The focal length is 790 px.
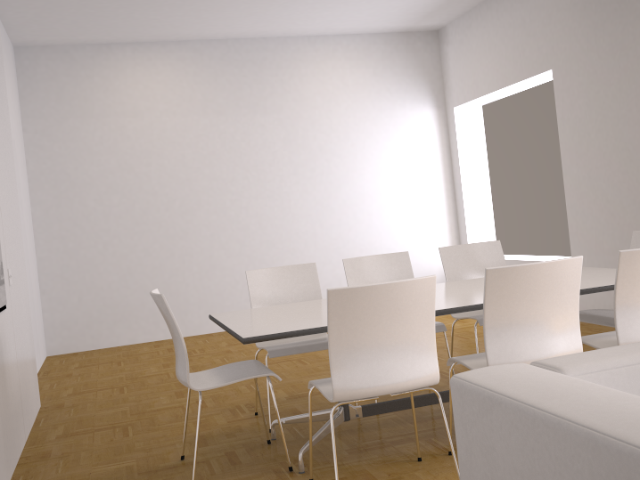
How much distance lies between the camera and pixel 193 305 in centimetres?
940

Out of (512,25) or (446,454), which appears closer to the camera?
(446,454)

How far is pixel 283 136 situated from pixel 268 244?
133cm

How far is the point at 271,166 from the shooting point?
964 centimetres

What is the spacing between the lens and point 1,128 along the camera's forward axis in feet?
18.0

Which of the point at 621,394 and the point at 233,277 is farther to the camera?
the point at 233,277

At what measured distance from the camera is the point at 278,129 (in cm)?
967

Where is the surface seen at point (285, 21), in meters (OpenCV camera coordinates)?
(-0.39, -2.49, 8.98)

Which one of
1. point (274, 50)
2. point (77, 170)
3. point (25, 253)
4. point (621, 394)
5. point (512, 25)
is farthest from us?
point (274, 50)

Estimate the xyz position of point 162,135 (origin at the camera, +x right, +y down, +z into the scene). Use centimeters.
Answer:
(-185, -123, 931)

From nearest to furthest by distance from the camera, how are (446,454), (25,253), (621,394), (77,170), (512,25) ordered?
(621,394) < (446,454) < (25,253) < (512,25) < (77,170)

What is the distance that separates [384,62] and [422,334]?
7.22 metres

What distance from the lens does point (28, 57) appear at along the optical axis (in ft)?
29.3

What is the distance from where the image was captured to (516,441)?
141 cm

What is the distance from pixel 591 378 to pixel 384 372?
5.63 feet

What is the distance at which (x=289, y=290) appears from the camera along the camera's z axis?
5.18 metres

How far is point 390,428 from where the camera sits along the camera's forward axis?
14.6ft

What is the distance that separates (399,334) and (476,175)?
7131 millimetres

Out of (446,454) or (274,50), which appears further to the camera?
(274,50)

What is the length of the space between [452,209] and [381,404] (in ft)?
20.6

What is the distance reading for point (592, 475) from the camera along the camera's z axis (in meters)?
1.19

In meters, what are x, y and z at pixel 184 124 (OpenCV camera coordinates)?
(-1.60, -1.38, 9.37)

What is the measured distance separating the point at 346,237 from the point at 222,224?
5.11ft
